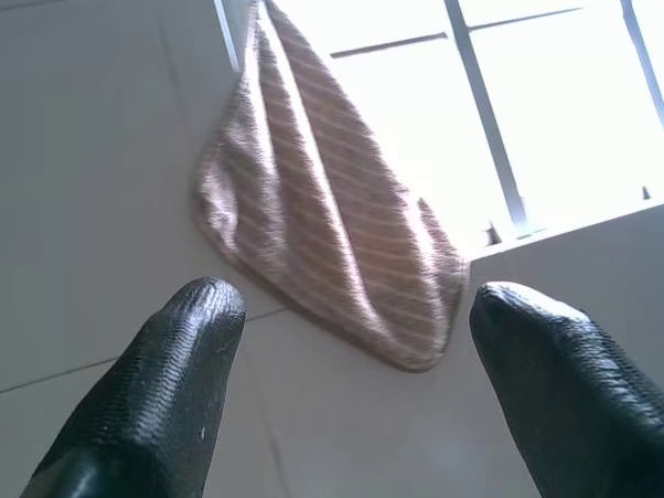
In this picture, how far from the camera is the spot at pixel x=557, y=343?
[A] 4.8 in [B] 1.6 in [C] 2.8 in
[C] 2.8 in

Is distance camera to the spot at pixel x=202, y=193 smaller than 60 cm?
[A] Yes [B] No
[A] Yes

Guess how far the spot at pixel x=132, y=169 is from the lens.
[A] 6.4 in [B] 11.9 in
[B] 11.9 in

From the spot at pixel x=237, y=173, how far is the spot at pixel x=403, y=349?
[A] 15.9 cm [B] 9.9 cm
[A] 15.9 cm

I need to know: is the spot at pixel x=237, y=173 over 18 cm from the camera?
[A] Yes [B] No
[A] Yes

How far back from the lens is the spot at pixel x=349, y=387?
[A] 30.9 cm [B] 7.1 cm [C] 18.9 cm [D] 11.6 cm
[A] 30.9 cm

